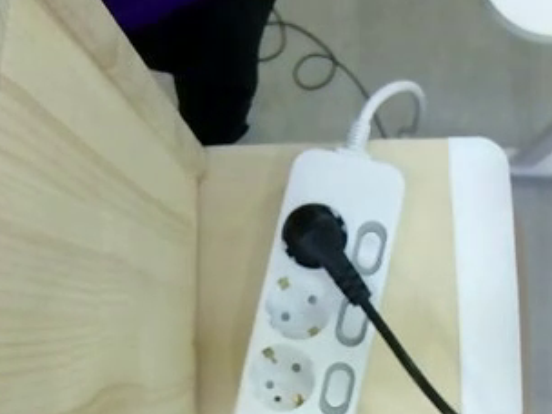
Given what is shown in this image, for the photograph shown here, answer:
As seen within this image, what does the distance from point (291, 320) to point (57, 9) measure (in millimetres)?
234

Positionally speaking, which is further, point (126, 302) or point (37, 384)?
point (126, 302)

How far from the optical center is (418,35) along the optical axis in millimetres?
1447

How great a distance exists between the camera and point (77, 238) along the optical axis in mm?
210

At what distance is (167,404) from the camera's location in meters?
0.329

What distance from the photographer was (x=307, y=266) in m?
0.361

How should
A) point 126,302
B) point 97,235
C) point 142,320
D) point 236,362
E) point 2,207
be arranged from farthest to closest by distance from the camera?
point 236,362 > point 142,320 > point 126,302 > point 97,235 > point 2,207

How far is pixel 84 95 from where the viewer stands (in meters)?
0.218

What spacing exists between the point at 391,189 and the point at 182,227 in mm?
123

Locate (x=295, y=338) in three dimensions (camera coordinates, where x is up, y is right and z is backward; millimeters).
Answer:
(-75, 11, -368)

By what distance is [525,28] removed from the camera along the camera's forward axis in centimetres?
50.0

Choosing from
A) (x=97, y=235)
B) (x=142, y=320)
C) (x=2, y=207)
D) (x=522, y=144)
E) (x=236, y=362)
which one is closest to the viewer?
(x=2, y=207)

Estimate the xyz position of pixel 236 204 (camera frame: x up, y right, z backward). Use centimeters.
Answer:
(0.2, -2.6, -42.8)

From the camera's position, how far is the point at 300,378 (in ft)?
1.189

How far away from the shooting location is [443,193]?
415mm

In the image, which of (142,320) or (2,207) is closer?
(2,207)

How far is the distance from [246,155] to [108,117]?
19.5 centimetres

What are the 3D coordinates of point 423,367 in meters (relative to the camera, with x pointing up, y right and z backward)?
(-0.100, 0.093, -0.396)

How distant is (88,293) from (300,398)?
7.16 inches

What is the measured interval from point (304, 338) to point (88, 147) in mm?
192

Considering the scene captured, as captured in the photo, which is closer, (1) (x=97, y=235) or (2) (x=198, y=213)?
(1) (x=97, y=235)

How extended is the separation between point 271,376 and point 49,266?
0.209 m

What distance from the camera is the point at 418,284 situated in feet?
1.333
